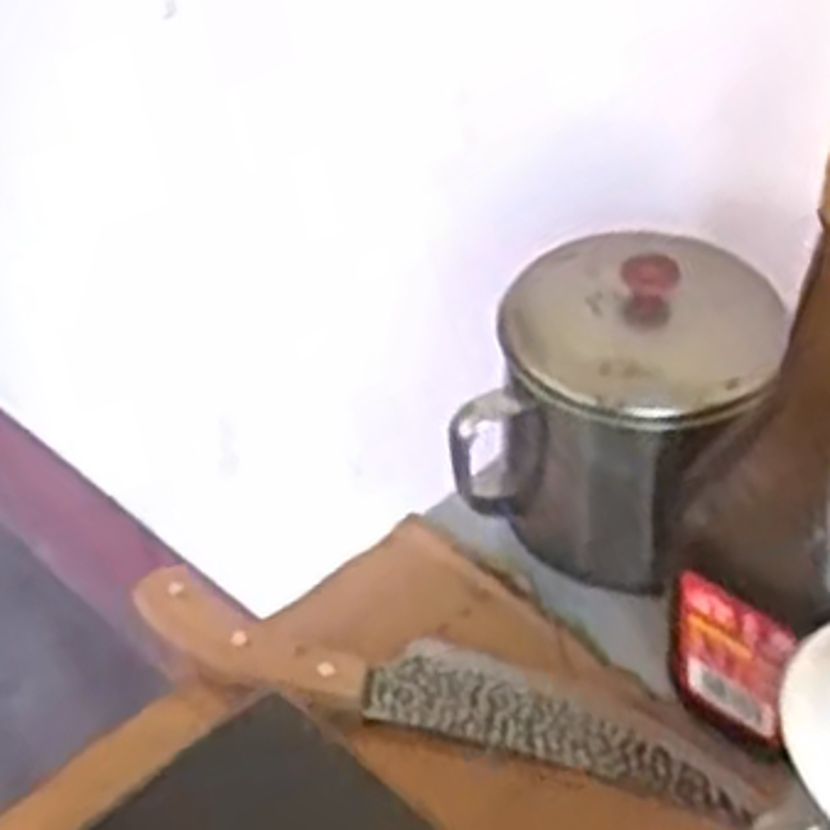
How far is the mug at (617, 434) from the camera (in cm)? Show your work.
Opposite edges: (701, 239), (529, 553)
Actual size ~ 15.2 cm
Size in pixels = sqrt((701 - 529)**2 + (553 - 239)**2) = 358 px
Focal length ~ 1620 px
Distance from the camera = focal length * actual size / size in pixels = 1620 * 15.2 / 358 = 68.8 cm
